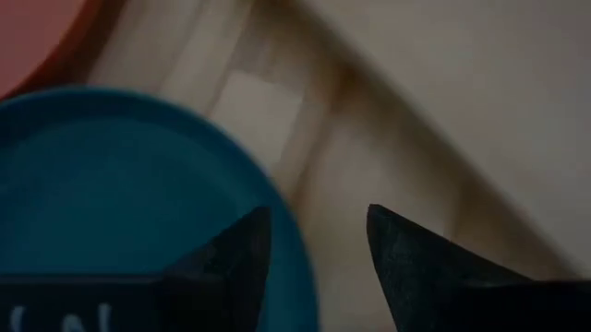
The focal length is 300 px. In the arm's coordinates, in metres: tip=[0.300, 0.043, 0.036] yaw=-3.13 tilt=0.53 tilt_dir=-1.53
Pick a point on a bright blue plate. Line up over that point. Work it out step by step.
Bright blue plate: at (127, 181)
Spot straight below the gripper: (319, 221)
Gap right in the image: about -0.097 m
Gap up in the image: about 0.020 m
Image right, in the arm's axes = (cos(yaw), sin(yaw)) = (cos(-3.13), sin(-3.13)) = (-1.000, -0.012)
Image up, in the arm's axes = (-sin(yaw), cos(yaw)) = (0.012, -1.000)
Move = gap right * image right + gap up * image up = -0.097 * (-1.000, -0.012) + 0.020 * (0.012, -1.000) = (0.097, -0.019) m
Target = tip + move = (0.300, 0.043) + (0.097, -0.019) = (0.397, 0.024) m
Length of the move = sqrt(0.097^2 + (-0.019)^2) = 0.099 m
Lined up before moving (within 0.02 m)? 0.099 >= 0.02, so no
